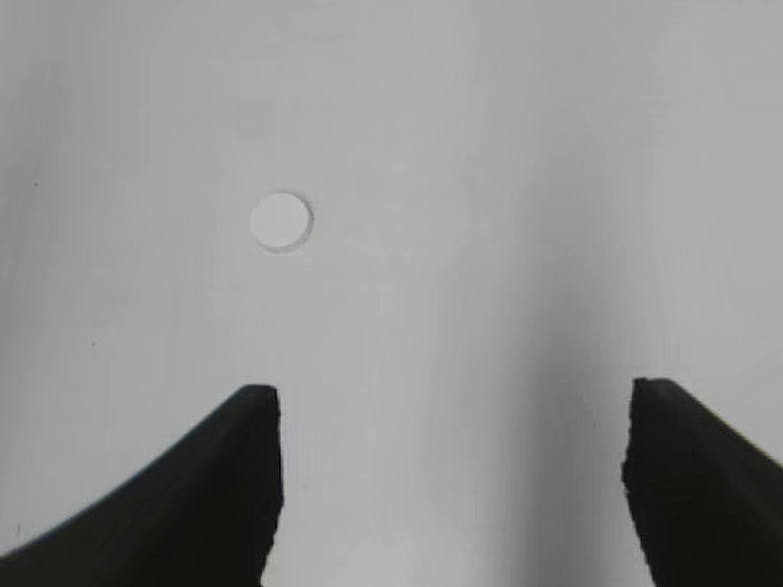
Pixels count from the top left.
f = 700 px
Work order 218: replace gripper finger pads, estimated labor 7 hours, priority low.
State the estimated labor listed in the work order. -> 7 hours
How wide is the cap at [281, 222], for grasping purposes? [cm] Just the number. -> 4.3
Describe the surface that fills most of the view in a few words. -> A plain, smooth light grey surface
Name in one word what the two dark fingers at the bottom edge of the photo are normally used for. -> Gripping
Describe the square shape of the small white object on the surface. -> The small white object is round, not square.
